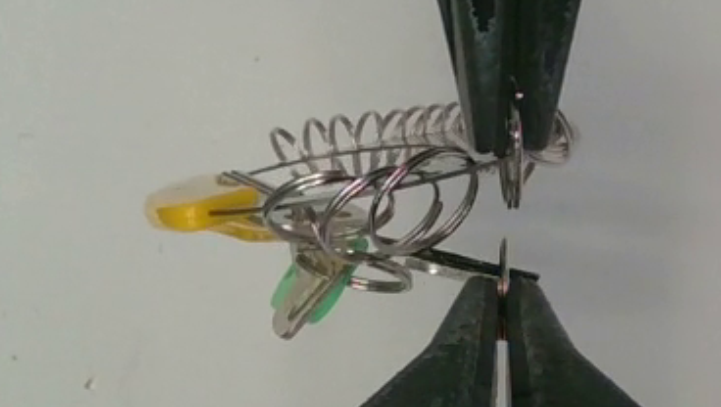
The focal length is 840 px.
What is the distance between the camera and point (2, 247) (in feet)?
1.084

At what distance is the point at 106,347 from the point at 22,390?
31 millimetres

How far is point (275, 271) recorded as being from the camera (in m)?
0.362

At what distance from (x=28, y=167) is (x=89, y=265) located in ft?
0.137

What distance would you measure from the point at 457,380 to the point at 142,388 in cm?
27.0

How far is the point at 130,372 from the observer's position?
1.126ft

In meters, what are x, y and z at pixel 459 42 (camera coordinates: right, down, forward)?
(0.015, -0.024, 0.126)

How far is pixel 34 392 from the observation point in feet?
1.088

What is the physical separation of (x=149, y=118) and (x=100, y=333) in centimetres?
8.4

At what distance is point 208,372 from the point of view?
0.353 m

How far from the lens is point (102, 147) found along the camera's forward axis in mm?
343

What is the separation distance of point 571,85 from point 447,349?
337 millimetres

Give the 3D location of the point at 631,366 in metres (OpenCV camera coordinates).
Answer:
(0.142, 0.086, 0.424)

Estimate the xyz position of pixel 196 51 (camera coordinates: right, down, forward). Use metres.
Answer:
(-0.063, -0.061, 0.355)

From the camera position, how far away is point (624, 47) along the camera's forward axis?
0.430 metres

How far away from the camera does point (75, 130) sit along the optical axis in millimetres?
339

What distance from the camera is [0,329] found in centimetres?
32.9
